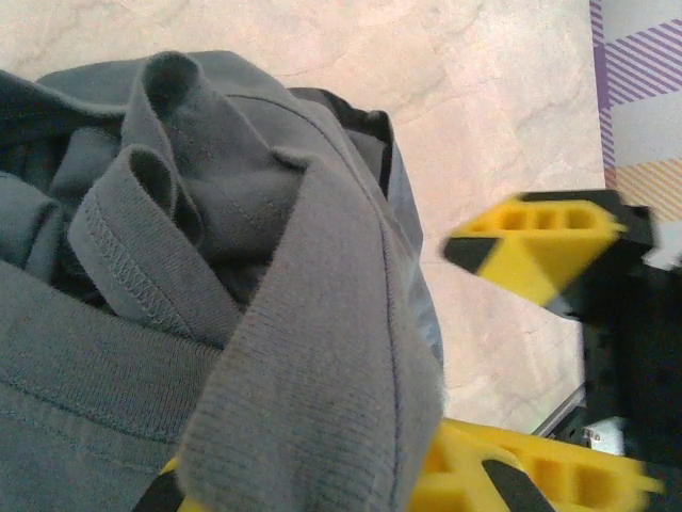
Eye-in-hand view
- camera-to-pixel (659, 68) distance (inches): 21.7
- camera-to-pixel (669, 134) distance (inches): 22.1
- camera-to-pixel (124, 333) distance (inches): 3.7
